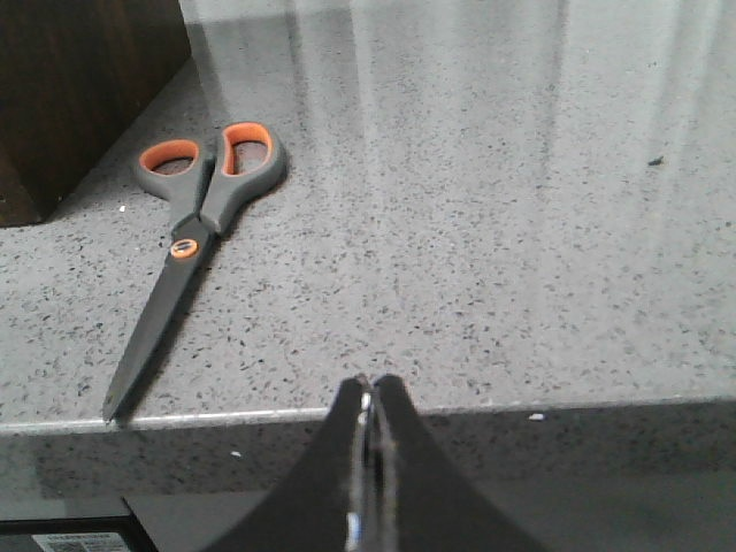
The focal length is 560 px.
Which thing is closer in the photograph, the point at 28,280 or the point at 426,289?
the point at 426,289

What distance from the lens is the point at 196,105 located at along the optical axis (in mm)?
380

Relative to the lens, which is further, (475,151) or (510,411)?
(475,151)

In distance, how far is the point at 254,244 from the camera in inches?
9.59

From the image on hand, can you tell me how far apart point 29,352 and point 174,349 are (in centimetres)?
5.4

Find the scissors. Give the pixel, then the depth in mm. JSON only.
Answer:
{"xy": [185, 236], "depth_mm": 238}

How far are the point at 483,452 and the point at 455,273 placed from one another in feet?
0.227

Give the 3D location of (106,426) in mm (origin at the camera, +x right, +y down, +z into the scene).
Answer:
(-82, 50, 175)

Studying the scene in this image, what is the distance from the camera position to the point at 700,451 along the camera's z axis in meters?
0.169

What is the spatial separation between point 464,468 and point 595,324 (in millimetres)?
64

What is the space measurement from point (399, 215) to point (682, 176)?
0.129 metres

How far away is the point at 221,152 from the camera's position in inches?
11.63

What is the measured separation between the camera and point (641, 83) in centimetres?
34.3

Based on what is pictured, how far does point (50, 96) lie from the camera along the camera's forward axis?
27.9 cm

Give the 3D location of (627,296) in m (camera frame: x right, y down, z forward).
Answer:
(0.089, 0.011, 0.197)

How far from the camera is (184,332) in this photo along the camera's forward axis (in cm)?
20.3

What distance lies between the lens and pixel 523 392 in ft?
0.552

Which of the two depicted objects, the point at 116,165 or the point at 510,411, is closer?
the point at 510,411
